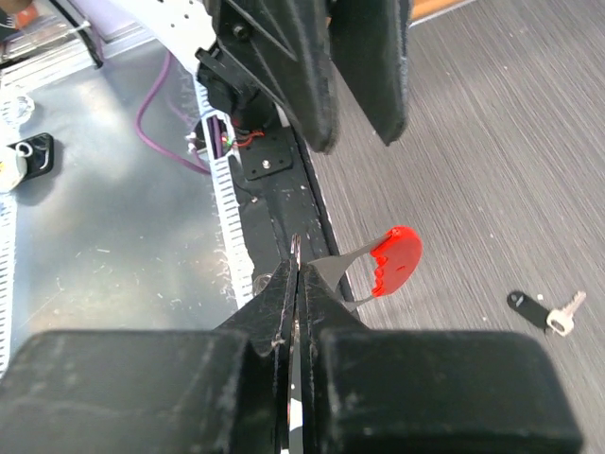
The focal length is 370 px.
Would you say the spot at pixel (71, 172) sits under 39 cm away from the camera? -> no
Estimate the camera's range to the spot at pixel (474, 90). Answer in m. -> 0.487 m
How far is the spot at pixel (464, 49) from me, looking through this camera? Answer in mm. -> 511 mm
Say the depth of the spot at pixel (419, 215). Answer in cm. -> 44.7 cm
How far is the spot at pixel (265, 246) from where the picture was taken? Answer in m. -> 0.475 m
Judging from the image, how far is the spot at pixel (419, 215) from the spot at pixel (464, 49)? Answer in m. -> 0.256 m
